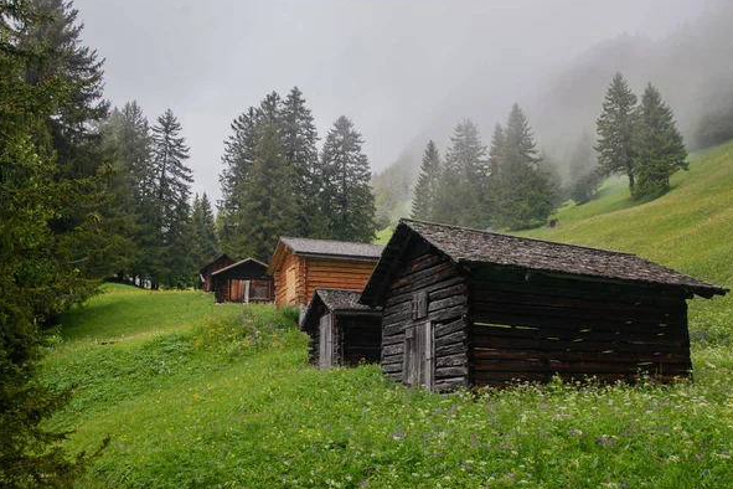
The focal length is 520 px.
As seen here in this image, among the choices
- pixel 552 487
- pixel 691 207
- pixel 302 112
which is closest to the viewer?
pixel 552 487

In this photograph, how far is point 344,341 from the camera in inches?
921

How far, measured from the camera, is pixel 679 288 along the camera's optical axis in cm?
1672

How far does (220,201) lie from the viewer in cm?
6564

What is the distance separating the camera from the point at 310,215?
57382 mm

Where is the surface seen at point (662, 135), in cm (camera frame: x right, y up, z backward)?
(3745, 1371, -6615)

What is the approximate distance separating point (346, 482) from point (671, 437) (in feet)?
16.9

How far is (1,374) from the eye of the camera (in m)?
6.84

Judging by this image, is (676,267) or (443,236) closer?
(443,236)

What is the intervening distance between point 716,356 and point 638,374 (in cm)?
514

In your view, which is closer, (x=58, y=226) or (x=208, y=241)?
(x=58, y=226)

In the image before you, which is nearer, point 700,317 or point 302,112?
point 700,317

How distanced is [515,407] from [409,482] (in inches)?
148

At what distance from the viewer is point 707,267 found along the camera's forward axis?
3174cm

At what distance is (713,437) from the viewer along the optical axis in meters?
7.75

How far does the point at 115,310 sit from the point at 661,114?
6970cm

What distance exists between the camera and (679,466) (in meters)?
7.05

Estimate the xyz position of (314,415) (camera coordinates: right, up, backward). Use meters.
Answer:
(-1.33, -4.34, -13.35)

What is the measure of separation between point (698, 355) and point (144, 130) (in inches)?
2667

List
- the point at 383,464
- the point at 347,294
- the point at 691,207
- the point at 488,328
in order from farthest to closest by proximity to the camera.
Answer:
the point at 691,207 → the point at 347,294 → the point at 488,328 → the point at 383,464

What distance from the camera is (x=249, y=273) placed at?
4895 cm

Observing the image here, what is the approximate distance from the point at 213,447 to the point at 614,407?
27.5 ft

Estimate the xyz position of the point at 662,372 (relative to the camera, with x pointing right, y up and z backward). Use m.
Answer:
(9.42, -4.08, -16.63)
